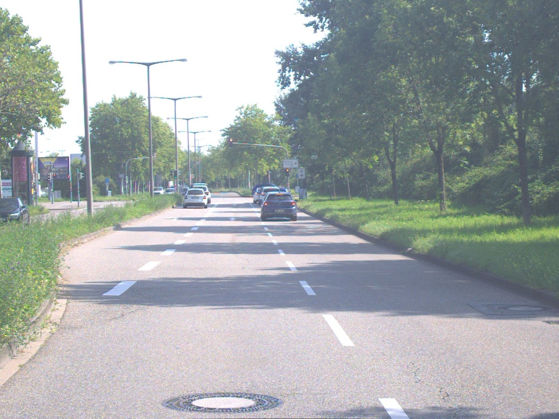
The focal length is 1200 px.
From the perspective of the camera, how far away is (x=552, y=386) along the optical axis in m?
9.35

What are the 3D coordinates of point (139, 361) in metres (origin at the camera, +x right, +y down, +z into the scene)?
(-1.25, 1.34, 10.65)

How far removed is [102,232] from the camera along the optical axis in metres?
39.3

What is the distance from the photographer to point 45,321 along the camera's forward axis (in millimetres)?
12903

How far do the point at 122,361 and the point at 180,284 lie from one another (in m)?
8.70

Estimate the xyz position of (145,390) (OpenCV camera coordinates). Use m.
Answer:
(-1.00, 1.35, 8.97)

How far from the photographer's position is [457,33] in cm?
3367

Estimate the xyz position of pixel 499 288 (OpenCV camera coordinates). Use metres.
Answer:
(3.46, 1.24, 18.81)

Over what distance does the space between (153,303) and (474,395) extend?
25.6 ft

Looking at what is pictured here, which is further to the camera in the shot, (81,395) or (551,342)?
(551,342)

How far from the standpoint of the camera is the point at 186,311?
595 inches

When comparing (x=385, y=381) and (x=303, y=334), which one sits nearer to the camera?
(x=385, y=381)

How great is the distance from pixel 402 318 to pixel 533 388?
492 cm

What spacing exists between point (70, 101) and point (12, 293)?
6752 centimetres

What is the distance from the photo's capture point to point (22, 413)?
8205mm

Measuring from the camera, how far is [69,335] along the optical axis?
12.4 meters

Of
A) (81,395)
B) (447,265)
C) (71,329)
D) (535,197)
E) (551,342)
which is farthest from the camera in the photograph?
(535,197)

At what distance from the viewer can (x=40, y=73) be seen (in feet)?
196

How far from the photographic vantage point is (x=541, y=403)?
28.2 feet

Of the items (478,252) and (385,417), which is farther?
(478,252)

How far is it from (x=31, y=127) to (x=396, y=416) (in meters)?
70.4

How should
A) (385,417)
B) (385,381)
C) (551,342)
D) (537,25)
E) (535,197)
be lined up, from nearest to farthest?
(385,417) → (385,381) → (551,342) → (537,25) → (535,197)

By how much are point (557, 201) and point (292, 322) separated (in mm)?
27249
